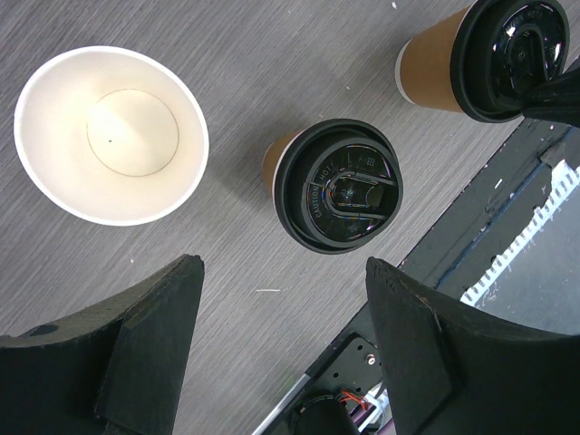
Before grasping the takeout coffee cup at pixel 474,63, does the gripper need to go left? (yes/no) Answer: no
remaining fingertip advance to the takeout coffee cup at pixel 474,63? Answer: 0.144 m from the fingertips.
